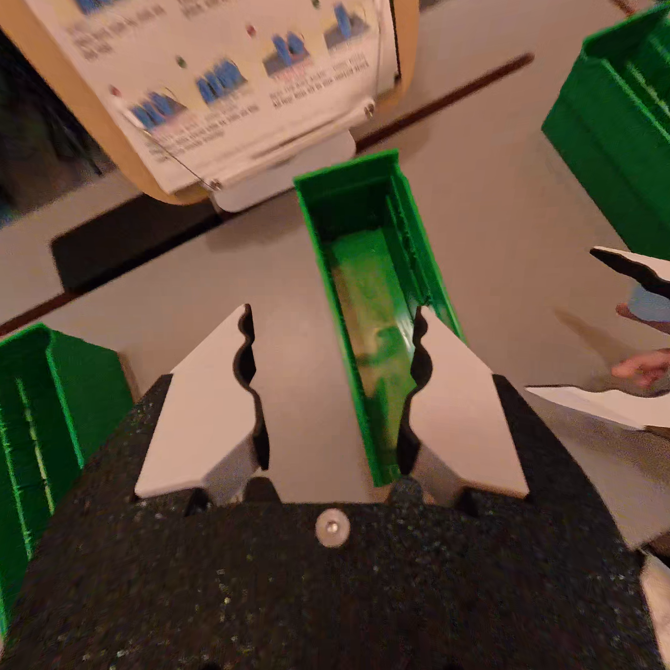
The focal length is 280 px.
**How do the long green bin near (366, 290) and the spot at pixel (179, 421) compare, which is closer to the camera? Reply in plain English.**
Of the spot at pixel (179, 421) and the long green bin near (366, 290), the one nearer the lens is the spot at pixel (179, 421).

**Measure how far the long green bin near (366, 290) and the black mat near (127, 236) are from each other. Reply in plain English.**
The long green bin near (366, 290) and the black mat near (127, 236) are 0.376 m apart.

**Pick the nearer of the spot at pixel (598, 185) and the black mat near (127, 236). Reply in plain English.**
Between the spot at pixel (598, 185) and the black mat near (127, 236), the one more in the foreground is the spot at pixel (598, 185).

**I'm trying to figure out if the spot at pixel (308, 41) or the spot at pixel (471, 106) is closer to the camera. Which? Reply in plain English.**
Of the two, the spot at pixel (308, 41) and the spot at pixel (471, 106), the one nearest the camera is the spot at pixel (308, 41).

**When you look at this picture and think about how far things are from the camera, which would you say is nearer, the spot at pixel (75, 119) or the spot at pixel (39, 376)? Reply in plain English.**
In the depth comparison of the spot at pixel (75, 119) and the spot at pixel (39, 376), the closer one is the spot at pixel (39, 376).

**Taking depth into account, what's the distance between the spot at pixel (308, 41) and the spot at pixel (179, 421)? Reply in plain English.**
The spot at pixel (308, 41) and the spot at pixel (179, 421) sit about 0.357 m from each other.

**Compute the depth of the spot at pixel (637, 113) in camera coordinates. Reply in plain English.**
The z-distance from the camera to the spot at pixel (637, 113) is 0.291 m.

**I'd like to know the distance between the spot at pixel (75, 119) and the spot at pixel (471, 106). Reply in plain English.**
The actual distance between the spot at pixel (75, 119) and the spot at pixel (471, 106) is close to 1.838 m.

